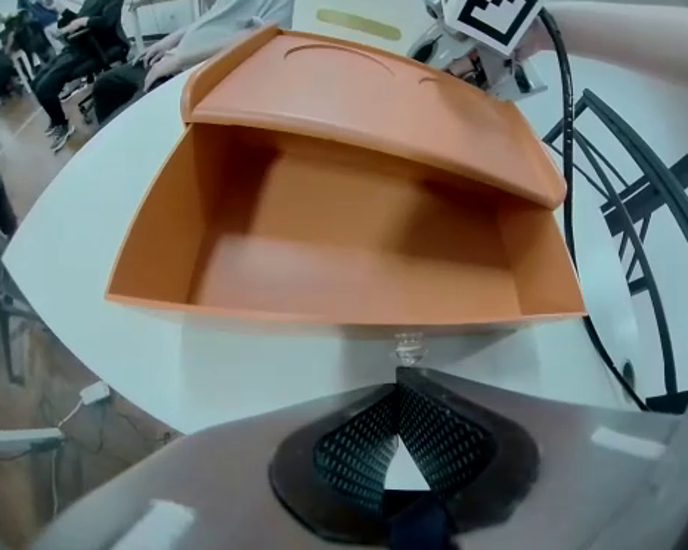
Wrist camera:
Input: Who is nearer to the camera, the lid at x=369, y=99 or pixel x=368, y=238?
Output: lid at x=369, y=99
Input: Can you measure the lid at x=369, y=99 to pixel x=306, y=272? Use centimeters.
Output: 10.5
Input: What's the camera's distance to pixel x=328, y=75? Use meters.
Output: 0.107
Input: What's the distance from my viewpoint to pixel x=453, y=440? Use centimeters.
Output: 6.1
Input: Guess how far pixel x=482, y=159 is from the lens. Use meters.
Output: 0.102
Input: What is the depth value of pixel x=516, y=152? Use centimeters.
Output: 11.7
